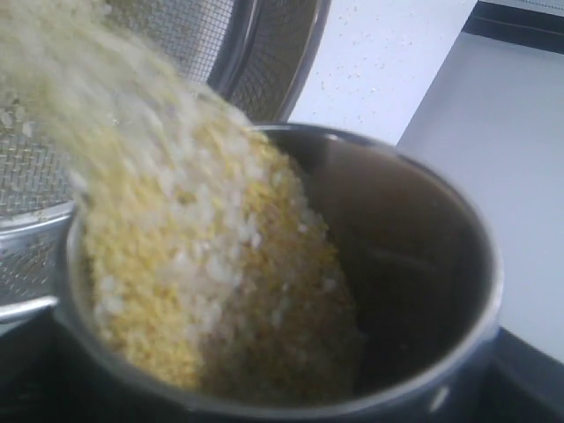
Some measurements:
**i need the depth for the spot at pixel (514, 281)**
0.862 meters

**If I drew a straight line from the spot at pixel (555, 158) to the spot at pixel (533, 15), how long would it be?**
0.322 meters

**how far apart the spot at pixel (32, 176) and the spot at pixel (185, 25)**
0.093 meters

